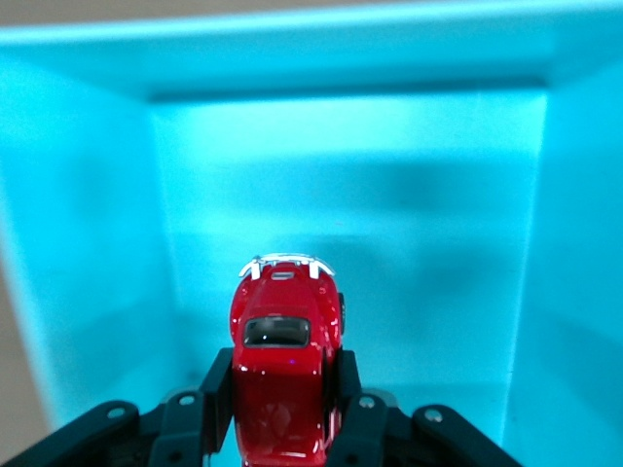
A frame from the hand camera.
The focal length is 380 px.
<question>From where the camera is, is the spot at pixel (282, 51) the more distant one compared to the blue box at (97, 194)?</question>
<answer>No</answer>
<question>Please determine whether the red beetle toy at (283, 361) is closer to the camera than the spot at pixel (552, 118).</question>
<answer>Yes</answer>
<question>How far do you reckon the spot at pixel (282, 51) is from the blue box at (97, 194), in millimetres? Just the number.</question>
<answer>113</answer>
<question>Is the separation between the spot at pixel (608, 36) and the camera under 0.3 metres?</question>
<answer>Yes</answer>
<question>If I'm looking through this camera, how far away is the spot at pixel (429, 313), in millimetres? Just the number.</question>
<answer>232</answer>
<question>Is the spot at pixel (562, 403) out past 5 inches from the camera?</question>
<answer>Yes</answer>
